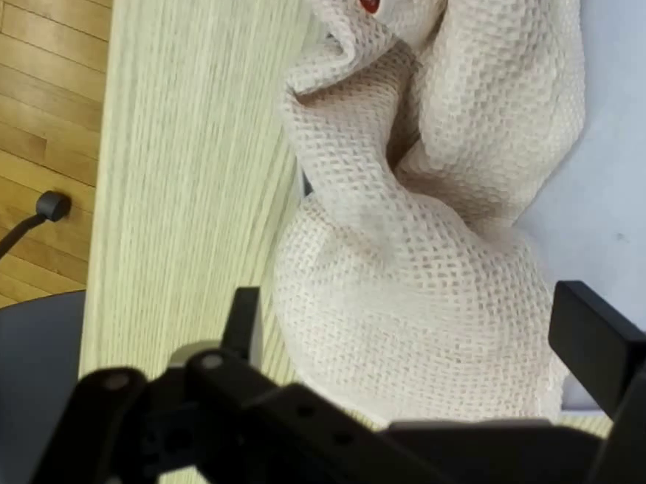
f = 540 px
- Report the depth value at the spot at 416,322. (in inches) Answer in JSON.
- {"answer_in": 8.4}
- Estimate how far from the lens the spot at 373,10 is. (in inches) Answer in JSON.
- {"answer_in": 8.1}
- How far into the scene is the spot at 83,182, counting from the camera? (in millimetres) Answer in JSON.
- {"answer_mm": 1119}
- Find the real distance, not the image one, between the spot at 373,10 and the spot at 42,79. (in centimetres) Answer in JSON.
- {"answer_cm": 104.8}
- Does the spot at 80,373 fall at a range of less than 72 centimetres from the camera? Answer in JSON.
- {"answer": true}
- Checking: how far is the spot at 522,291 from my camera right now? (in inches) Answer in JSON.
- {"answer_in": 8.3}
